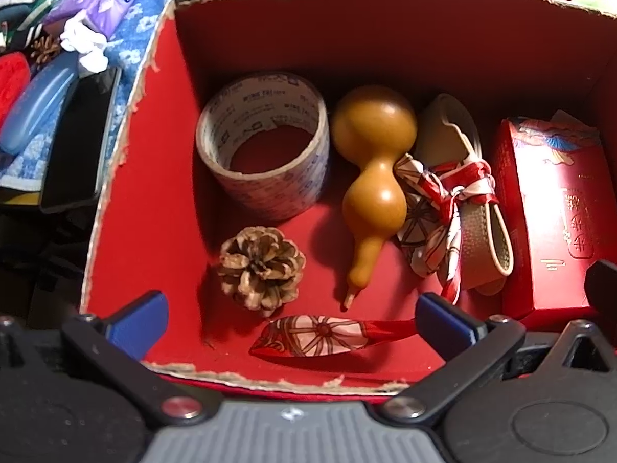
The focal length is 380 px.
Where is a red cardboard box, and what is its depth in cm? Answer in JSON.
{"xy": [141, 150], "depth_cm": 16.5}
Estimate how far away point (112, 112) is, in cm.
34.8
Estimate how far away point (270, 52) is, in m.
0.225
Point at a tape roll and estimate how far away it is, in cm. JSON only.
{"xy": [264, 150], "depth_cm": 28.8}
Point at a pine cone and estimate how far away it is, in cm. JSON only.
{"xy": [261, 270], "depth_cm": 20.8}
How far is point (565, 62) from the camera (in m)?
0.197
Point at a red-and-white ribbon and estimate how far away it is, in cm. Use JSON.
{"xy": [448, 191], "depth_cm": 22.3}
